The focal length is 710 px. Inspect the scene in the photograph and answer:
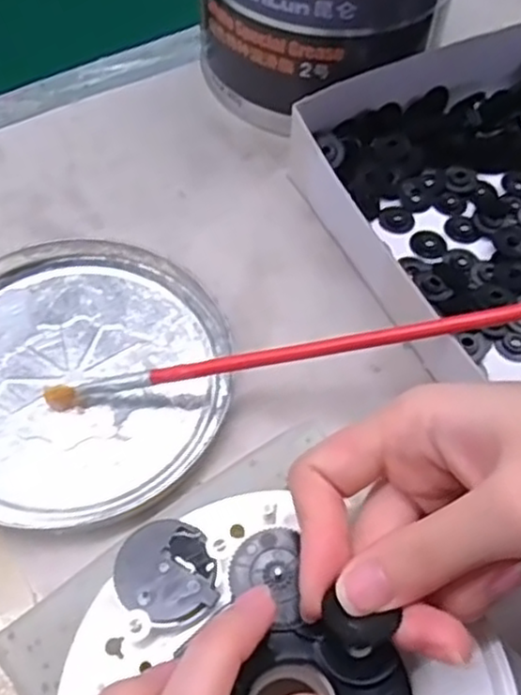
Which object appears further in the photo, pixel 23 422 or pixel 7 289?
pixel 7 289

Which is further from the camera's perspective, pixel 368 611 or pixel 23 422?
pixel 23 422

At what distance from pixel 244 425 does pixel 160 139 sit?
16.5cm

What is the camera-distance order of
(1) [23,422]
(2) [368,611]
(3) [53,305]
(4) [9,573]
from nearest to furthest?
(2) [368,611], (4) [9,573], (1) [23,422], (3) [53,305]

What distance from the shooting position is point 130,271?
0.32m

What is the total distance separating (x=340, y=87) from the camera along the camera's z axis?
34.2 centimetres

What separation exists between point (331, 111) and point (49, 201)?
14.1 centimetres

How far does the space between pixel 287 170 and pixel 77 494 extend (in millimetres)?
187

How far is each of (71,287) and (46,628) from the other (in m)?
0.15

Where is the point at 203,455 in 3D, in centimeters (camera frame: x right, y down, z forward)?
(-2.2, 4.2, 27.5)

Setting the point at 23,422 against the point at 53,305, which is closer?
the point at 23,422

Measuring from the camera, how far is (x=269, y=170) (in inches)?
13.96

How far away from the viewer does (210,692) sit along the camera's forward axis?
148mm

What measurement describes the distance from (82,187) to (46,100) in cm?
6.8

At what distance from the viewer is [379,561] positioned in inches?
6.95

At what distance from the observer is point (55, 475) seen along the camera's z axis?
0.27 metres

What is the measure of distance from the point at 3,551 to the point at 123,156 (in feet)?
0.65

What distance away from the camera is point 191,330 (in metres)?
0.30

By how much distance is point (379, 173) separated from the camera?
0.35 meters

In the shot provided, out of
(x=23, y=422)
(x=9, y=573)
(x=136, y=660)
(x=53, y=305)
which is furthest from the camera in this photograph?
(x=53, y=305)

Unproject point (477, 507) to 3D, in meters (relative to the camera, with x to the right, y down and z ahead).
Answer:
(0.051, 0.038, 0.166)

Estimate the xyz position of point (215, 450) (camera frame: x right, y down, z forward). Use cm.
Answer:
(-1.8, 4.1, 27.6)

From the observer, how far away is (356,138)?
348mm
